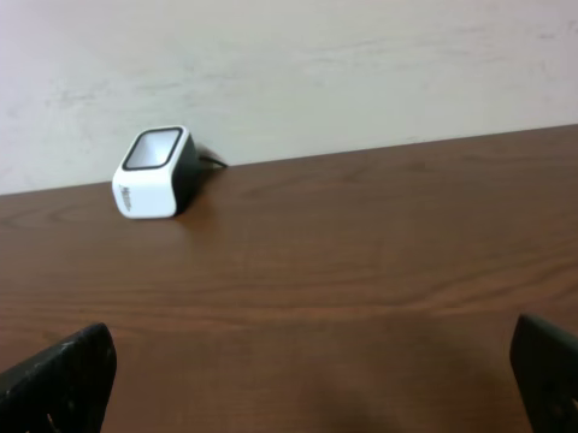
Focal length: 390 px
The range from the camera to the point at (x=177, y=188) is 509 millimetres.
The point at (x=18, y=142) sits 643 millimetres from the camera.
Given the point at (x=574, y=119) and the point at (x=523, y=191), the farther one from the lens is the point at (x=574, y=119).
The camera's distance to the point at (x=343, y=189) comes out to 501 millimetres.
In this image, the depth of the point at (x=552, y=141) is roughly 516 millimetres.
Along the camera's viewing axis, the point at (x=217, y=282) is 388 millimetres out.
